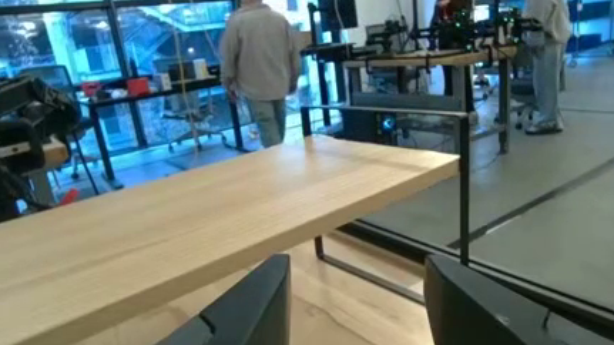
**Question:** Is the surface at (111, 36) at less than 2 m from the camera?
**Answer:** No

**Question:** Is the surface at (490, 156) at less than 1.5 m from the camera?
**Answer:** No

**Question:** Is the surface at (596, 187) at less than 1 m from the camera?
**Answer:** No

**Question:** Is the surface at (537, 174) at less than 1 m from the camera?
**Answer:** No

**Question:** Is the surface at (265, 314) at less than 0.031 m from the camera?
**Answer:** No

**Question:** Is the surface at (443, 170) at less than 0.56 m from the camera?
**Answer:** Yes

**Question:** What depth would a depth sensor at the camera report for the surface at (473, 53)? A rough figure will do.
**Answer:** Approximately 2.9 m

